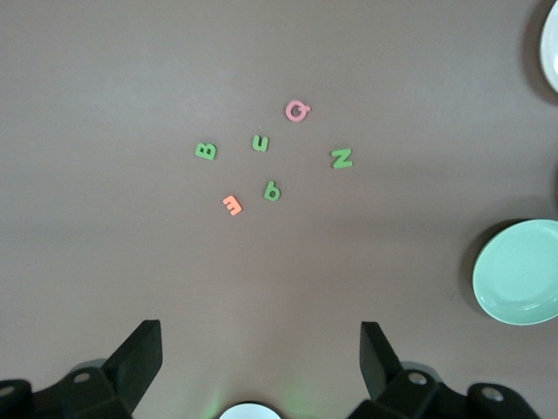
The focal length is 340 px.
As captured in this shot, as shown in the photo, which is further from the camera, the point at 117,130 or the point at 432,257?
the point at 432,257

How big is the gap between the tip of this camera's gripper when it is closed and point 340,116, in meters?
0.46

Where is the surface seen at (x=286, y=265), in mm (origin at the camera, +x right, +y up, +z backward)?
(8, -96, -622)

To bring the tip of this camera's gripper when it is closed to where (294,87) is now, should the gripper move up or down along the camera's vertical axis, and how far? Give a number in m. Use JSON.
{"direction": "up", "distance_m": 0.265}

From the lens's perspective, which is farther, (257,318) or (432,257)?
(257,318)

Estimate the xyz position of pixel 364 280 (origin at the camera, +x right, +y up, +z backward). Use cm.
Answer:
(15.4, -12.4, -62.4)

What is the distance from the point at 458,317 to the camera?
637 millimetres

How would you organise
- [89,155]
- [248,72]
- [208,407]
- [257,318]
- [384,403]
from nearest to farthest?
[384,403] < [248,72] < [89,155] < [257,318] < [208,407]

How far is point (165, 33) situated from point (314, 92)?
254 mm

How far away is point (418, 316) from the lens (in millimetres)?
639

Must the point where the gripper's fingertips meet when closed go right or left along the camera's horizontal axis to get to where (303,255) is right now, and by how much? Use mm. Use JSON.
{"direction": "right", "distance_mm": 50}

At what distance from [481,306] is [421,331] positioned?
12.0 centimetres

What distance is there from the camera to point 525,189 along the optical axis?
22.62 inches

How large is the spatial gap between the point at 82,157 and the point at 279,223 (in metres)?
0.36

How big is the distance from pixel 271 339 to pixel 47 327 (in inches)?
17.70

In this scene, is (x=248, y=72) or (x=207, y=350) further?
(x=207, y=350)

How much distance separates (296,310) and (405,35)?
19.89 inches

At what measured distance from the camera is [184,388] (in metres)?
0.70

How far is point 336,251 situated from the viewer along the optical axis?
2.007 ft

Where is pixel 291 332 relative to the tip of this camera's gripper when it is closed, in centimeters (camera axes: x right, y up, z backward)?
(2.9, -16.8, -49.1)

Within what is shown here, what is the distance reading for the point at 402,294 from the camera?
0.63 meters

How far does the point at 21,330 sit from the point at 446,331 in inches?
33.12

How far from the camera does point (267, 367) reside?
677 mm

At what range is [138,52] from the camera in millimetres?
539

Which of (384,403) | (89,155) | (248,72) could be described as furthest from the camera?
(89,155)

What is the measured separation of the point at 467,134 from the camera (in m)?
0.56

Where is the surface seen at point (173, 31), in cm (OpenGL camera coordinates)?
(-17.2, 28.6, -53.0)
